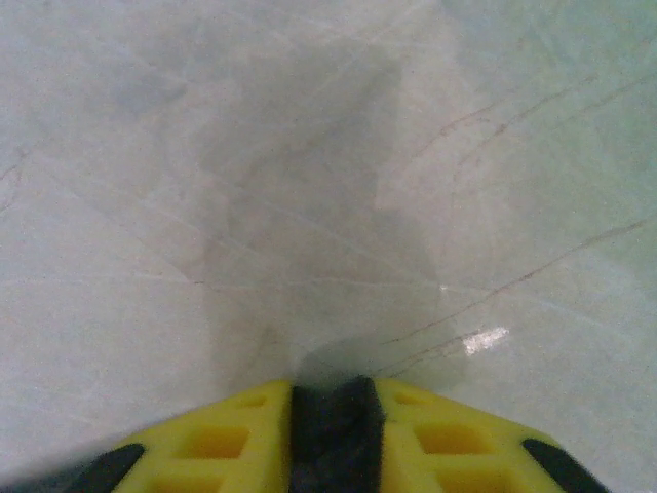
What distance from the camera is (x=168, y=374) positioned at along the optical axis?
92 millimetres

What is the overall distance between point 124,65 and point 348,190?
0.153 feet

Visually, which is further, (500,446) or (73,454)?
(73,454)

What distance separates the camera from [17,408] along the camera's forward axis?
0.09 metres

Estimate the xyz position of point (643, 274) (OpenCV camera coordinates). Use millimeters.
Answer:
(70, 6, 88)

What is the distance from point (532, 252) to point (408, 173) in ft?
0.11

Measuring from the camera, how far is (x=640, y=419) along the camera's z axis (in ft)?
0.33

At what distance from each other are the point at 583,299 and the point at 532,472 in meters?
0.05

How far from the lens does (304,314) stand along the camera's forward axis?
0.09 meters

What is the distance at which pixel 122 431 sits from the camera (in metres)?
0.10

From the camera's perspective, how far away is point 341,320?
8.9cm

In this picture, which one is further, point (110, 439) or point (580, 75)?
point (110, 439)

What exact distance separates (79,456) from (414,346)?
0.285 ft

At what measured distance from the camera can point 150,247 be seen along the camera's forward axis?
83 millimetres

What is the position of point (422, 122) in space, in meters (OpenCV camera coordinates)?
(0.019, -0.024, 0.076)

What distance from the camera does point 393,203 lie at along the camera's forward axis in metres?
0.08

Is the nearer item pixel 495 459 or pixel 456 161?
pixel 495 459

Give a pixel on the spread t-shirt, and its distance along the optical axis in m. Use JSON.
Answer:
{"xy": [334, 442], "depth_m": 0.099}
